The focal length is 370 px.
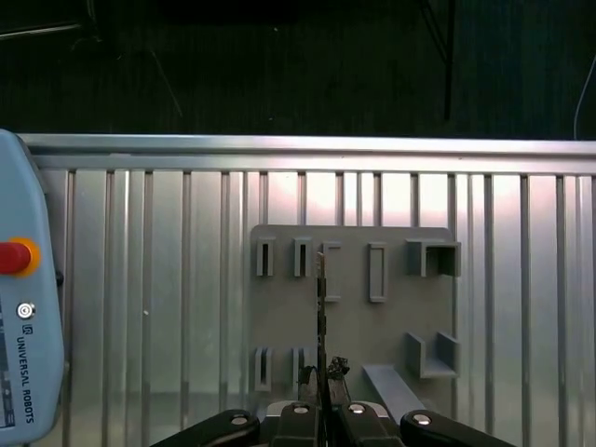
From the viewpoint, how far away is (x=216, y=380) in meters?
0.376

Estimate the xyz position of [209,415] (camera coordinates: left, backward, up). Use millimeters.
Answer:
(90, -374, -191)

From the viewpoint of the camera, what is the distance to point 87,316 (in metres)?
0.374

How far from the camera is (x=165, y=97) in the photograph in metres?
1.196

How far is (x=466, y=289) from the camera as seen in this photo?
385mm

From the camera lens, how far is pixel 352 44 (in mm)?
1225

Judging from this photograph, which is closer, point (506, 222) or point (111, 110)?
point (506, 222)

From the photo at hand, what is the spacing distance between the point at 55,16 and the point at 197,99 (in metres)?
0.508

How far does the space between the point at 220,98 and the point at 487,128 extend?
0.889m

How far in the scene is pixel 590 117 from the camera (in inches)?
48.91

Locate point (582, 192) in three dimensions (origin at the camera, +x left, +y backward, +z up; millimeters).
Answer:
(-308, -394, 39)

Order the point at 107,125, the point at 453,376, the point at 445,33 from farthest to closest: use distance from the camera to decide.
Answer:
the point at 107,125, the point at 445,33, the point at 453,376

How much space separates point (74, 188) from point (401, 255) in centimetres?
34.4

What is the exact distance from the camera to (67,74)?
1184 mm

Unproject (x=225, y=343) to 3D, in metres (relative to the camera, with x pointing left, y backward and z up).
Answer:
(0.073, -0.377, -0.117)

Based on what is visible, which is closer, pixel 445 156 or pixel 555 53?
pixel 445 156

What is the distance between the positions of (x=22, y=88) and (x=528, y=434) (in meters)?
1.531

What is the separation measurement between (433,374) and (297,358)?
0.419 ft

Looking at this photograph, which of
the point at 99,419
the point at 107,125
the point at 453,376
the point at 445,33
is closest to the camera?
the point at 453,376

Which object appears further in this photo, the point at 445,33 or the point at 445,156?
the point at 445,33

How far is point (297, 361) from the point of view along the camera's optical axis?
36.2 centimetres

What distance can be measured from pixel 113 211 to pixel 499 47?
1.374 meters

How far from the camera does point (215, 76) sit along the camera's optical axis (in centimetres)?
120.5
